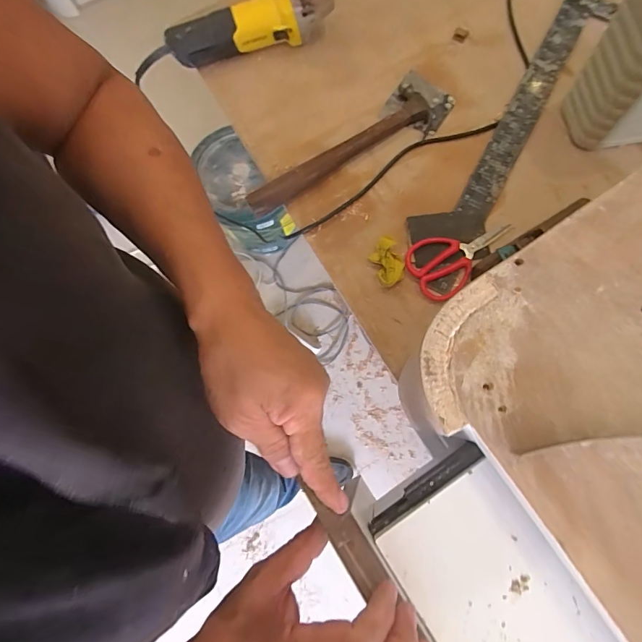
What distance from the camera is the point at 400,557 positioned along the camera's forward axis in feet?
0.993

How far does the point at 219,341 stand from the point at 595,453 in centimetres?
26.8

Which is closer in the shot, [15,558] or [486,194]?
[15,558]

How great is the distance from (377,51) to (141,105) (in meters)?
0.520

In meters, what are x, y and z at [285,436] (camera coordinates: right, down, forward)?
(-0.022, 0.077, 0.278)

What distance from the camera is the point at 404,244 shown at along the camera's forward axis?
22.46 inches

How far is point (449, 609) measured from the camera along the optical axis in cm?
28.7

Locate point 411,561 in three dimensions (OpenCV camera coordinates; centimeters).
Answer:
(6.9, 17.9, 30.1)

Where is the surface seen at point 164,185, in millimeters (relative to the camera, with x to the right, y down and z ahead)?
(-110, -98, 301)

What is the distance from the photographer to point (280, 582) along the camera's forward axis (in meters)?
0.279

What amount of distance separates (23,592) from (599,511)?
0.314 meters

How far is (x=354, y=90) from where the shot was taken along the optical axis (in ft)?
2.201

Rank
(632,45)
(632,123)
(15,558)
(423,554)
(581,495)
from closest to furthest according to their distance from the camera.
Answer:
(15,558) < (581,495) < (423,554) < (632,45) < (632,123)

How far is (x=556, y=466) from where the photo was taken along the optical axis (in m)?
0.271

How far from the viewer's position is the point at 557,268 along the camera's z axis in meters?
0.306

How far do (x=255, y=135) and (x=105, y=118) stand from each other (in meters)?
0.396

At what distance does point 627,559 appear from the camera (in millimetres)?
254

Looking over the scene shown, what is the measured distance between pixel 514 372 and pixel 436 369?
0.058 meters

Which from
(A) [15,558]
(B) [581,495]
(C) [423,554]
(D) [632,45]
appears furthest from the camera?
(D) [632,45]

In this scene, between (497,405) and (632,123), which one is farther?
(632,123)

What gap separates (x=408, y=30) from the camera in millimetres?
668

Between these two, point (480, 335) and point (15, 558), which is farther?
point (480, 335)

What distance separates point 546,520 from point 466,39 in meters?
0.729
